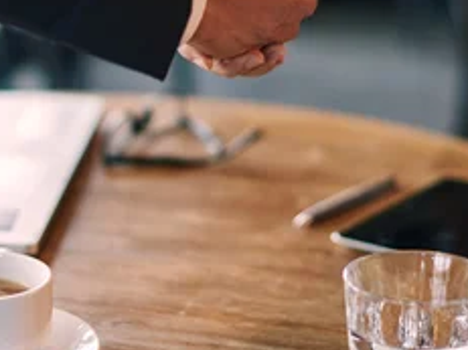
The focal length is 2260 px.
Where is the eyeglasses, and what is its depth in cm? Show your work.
Location: (148, 132)
Endpoints: (106, 138), (256, 140)
Span in pixels = √((256 - 106)² + (140 - 138)²) = 150 px
Physical span ≈ 12.2 cm
Depth = focal length × physical span / span in pixels = 2260 × 12.2 / 150 = 183.8 cm
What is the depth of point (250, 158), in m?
1.804
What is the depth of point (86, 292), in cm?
149.4
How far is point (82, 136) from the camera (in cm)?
179.3
